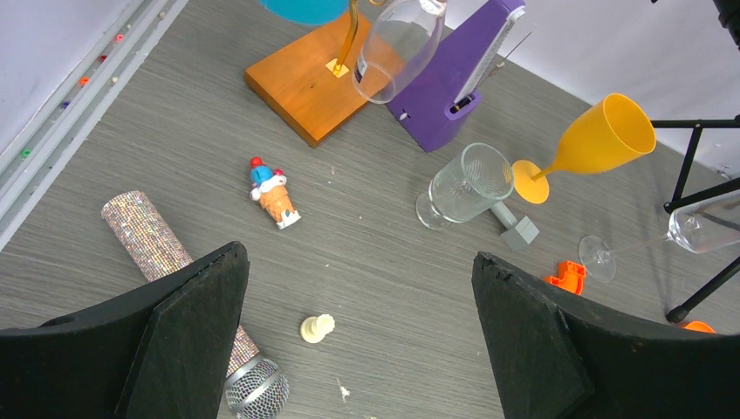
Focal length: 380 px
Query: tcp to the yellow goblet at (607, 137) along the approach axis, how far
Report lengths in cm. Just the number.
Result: 25.7
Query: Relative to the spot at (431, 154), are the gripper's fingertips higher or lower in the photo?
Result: lower
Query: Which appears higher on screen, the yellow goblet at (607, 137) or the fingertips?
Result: the yellow goblet at (607, 137)
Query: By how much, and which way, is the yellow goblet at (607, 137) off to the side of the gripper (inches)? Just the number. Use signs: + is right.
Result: +10.9
